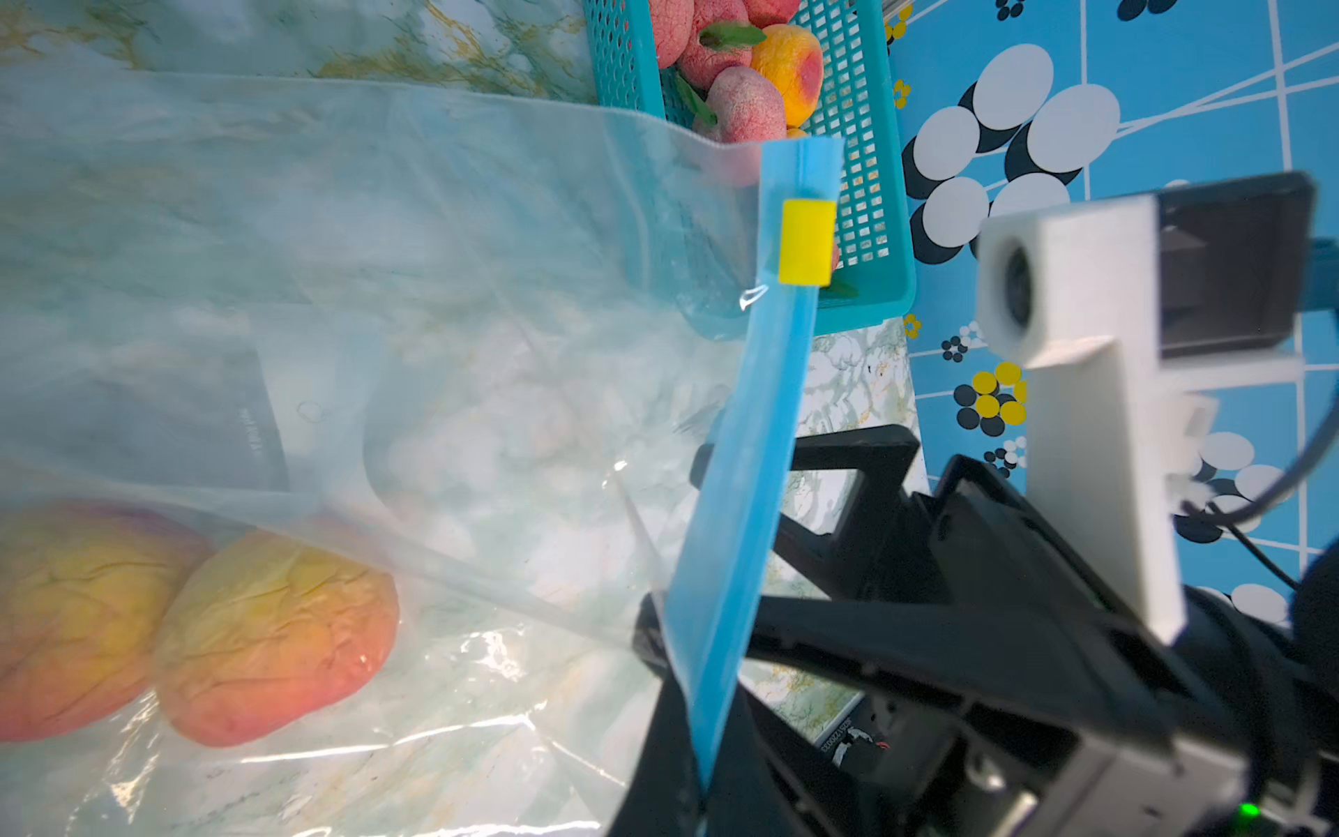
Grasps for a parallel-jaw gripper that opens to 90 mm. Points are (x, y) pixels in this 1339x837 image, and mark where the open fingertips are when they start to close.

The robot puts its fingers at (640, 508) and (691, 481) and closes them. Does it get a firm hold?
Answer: No

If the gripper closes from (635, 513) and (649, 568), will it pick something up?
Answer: No

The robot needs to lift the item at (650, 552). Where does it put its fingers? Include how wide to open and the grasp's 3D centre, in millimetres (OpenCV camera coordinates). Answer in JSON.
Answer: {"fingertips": [[626, 555], [657, 526]], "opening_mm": 32, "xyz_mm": [-36, 101, 344]}

